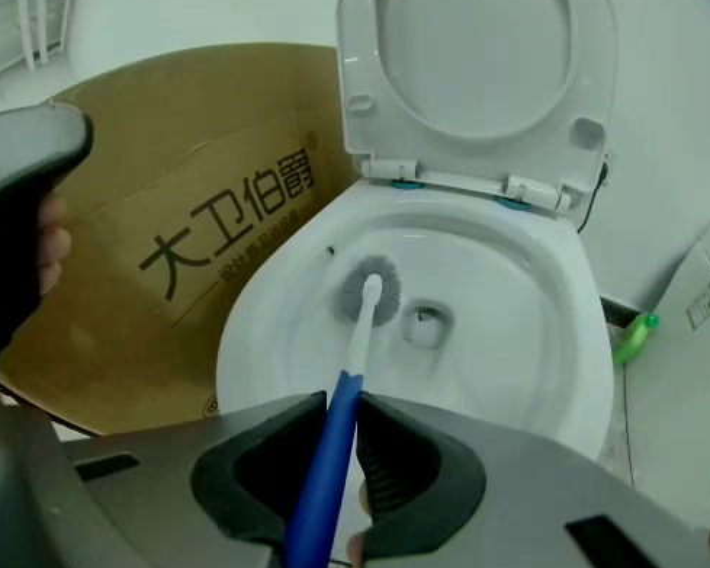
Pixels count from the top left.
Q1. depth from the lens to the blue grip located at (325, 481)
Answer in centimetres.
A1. 6.9

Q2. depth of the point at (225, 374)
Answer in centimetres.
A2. 14.6

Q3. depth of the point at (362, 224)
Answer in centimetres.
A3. 32.0

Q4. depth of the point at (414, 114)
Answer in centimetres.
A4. 24.0

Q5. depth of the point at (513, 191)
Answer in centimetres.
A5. 24.1

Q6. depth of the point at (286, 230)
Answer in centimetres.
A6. 38.3

